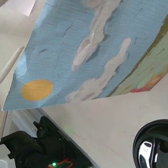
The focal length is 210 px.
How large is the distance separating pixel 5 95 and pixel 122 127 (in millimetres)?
289

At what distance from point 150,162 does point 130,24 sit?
15.7cm

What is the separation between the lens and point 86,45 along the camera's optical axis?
17.7 cm

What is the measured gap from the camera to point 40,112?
0.622 meters

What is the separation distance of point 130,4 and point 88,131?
1.181 feet

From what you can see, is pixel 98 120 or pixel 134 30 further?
pixel 98 120

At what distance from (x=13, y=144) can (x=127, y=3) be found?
384 millimetres

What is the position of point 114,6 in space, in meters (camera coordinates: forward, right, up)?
(0.166, 0.024, 0.062)

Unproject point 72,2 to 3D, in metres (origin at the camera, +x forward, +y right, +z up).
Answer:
(0.138, -0.008, 0.055)

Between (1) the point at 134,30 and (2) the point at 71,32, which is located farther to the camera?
(1) the point at 134,30

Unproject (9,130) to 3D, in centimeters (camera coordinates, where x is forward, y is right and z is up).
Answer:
(75.0, -26.2, -16.4)

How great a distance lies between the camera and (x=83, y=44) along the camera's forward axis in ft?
0.570

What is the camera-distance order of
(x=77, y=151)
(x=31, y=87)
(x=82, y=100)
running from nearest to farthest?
(x=31, y=87) → (x=82, y=100) → (x=77, y=151)

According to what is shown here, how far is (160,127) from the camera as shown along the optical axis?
0.816 feet

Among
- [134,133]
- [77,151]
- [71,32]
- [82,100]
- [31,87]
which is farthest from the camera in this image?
[77,151]

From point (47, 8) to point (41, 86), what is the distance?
79mm

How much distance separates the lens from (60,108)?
1.822 ft

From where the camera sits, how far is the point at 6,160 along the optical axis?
0.412 meters

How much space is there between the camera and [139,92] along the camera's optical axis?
39.4 cm

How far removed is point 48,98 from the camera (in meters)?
0.207

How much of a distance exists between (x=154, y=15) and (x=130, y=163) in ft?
0.995

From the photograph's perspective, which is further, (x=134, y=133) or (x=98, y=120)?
(x=98, y=120)

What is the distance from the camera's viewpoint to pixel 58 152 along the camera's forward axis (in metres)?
0.509
